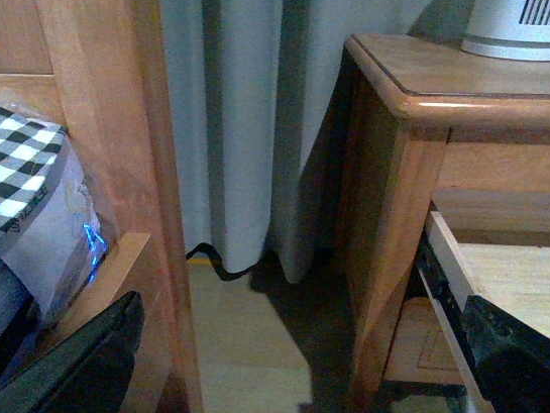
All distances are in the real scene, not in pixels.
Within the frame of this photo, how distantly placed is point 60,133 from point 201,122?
1.654 ft

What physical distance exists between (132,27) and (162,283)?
8.16 inches

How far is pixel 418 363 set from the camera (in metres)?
0.551

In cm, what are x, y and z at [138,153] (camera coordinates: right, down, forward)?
(-9.6, -3.7, 28.4)

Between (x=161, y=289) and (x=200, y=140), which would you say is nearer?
(x=161, y=289)

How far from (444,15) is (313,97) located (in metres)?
0.243

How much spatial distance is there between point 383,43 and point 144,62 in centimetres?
39.3

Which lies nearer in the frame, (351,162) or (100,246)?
(100,246)

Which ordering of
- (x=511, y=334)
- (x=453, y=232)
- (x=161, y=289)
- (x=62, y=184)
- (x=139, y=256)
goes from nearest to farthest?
(x=511, y=334) < (x=62, y=184) < (x=139, y=256) < (x=161, y=289) < (x=453, y=232)

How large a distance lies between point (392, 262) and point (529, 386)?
1.215 ft

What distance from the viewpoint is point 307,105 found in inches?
26.84

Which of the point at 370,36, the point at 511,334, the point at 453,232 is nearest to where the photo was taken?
the point at 511,334

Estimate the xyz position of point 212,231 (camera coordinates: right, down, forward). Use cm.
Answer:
(-14.4, 5.9, 92.2)

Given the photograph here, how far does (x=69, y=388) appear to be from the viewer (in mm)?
68

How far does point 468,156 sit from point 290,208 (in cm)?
45.4

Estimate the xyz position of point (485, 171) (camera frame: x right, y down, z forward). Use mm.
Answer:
(196, -33, 379)

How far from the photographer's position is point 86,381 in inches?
2.88

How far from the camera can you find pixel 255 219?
84.6 centimetres

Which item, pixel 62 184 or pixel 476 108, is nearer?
pixel 62 184

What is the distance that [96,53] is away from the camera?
0.249 metres

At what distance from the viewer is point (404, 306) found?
19.50 inches

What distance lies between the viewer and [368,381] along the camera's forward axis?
1.805 ft

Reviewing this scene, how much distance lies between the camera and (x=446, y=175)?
38.4 centimetres
